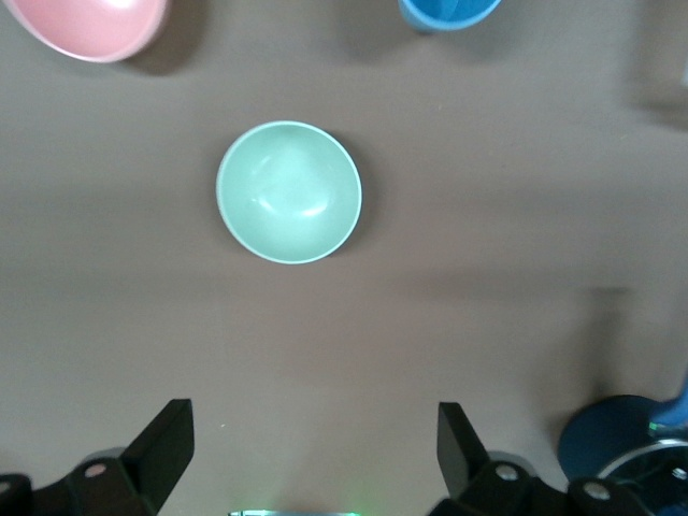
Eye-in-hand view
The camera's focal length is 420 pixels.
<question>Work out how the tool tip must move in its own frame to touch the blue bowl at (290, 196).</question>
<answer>Left: 4.6 centimetres; up: 9.4 centimetres; forward: 29.3 centimetres.</answer>
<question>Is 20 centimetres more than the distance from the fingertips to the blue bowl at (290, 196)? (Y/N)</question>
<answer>N.</answer>
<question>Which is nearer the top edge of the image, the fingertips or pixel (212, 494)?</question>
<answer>The fingertips.</answer>
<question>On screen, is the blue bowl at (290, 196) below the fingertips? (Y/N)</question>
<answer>N.</answer>
